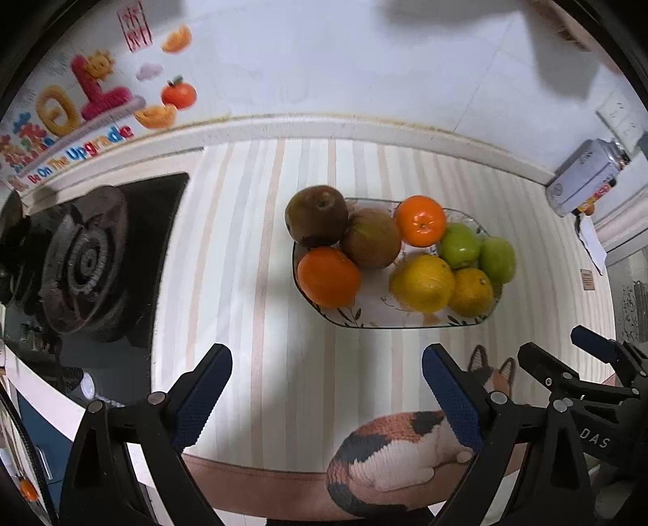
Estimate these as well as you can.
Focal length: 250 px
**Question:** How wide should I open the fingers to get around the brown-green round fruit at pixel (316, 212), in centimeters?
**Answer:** 6.4 cm.

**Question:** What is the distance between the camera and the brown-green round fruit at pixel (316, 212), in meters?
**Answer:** 0.230 m.

